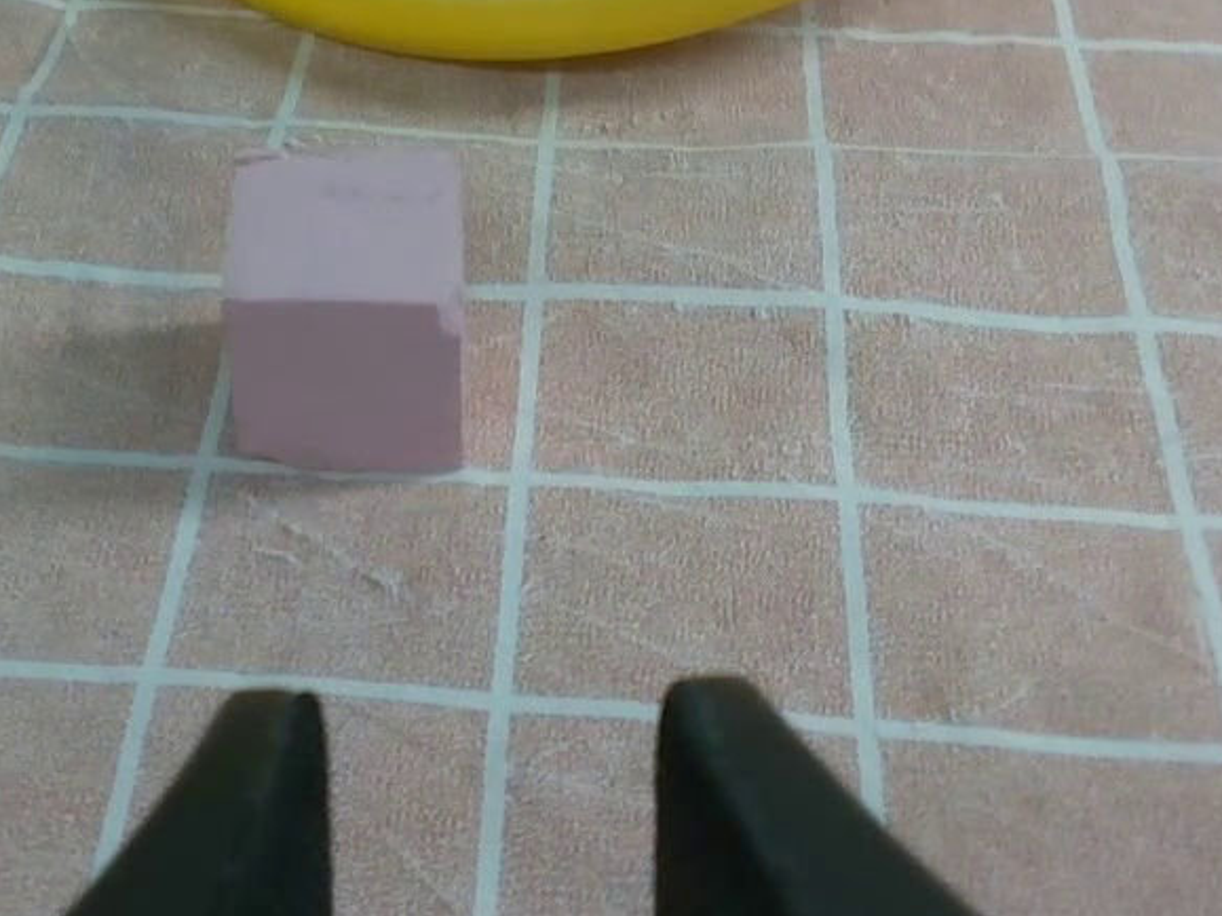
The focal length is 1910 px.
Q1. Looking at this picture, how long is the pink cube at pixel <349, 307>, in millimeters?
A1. Measured end to end, the pink cube at pixel <349, 307> is approximately 47 millimetres.

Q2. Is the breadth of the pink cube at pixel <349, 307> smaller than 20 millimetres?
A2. no

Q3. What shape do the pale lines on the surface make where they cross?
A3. A grid of squares

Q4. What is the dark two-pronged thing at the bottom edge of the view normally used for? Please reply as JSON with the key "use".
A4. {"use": "gripping and picking up objects"}

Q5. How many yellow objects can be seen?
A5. Just one

